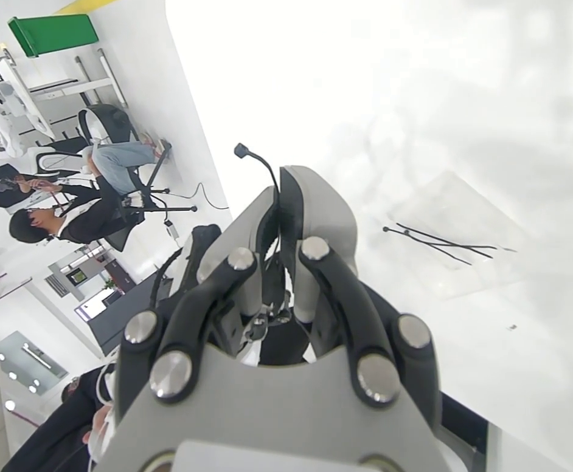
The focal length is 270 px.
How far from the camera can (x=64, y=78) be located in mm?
2645

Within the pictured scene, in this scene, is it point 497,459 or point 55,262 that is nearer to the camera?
point 497,459

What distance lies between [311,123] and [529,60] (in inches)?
7.53

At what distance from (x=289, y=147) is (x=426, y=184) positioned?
0.568 feet

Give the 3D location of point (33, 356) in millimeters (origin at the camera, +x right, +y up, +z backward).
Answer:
(-4427, -2031, -5101)

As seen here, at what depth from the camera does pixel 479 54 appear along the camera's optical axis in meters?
0.174

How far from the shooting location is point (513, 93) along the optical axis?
0.588 ft

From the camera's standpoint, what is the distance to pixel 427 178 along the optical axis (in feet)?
0.850

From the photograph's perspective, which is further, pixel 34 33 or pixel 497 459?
pixel 34 33

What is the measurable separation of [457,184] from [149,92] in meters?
2.206

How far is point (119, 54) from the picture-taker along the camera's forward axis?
5.808 ft

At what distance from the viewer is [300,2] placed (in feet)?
0.714

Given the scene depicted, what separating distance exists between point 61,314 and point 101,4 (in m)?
5.329

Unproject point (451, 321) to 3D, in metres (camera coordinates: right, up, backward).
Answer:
(0.196, -0.095, -0.357)

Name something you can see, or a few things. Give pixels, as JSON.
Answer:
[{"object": "clear sleeve", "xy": [479, 272]}, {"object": "zip tie", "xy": [263, 163]}]

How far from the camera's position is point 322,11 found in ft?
0.697

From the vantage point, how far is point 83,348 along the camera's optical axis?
5513mm

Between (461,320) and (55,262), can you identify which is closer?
(461,320)
